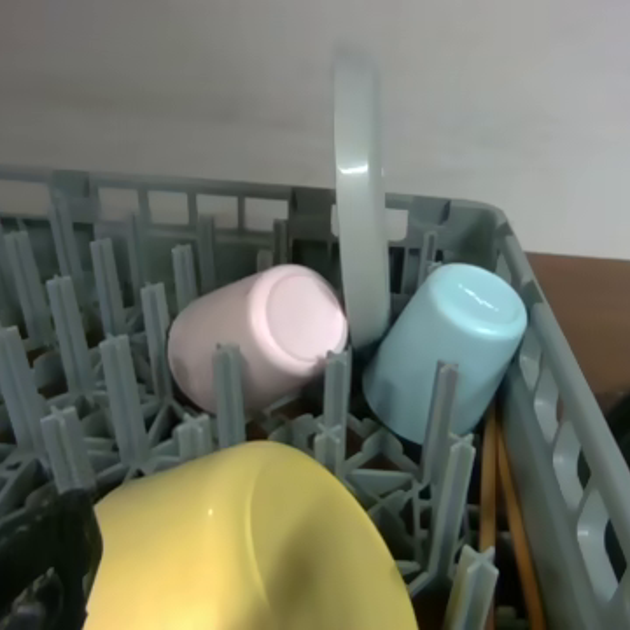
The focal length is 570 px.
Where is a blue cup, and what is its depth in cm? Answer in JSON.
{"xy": [461, 322], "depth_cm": 28.5}
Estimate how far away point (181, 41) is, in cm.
53.4
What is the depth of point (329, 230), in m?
0.46
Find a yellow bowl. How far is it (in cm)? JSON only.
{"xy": [244, 543], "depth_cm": 14.1}
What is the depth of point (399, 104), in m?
0.56
